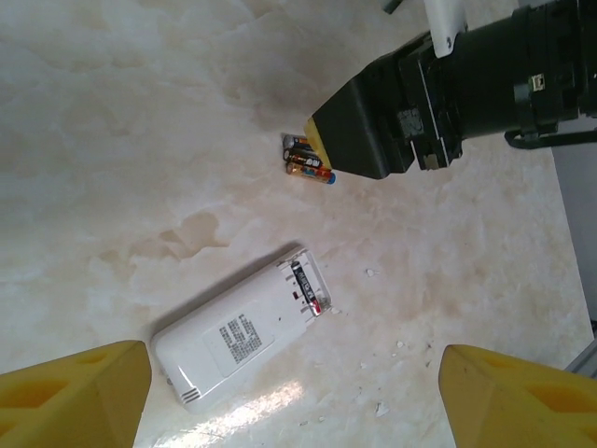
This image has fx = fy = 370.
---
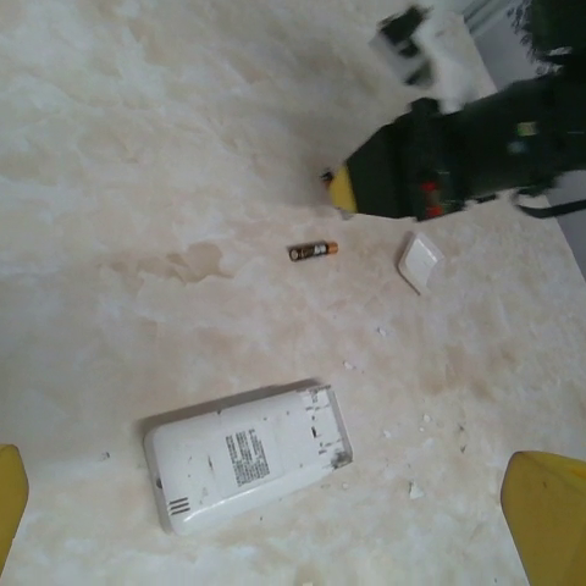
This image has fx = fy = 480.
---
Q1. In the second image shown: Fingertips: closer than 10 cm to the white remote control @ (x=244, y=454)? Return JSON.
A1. {"answer": false}

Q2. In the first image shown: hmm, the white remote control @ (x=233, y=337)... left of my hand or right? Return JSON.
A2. {"answer": "left"}

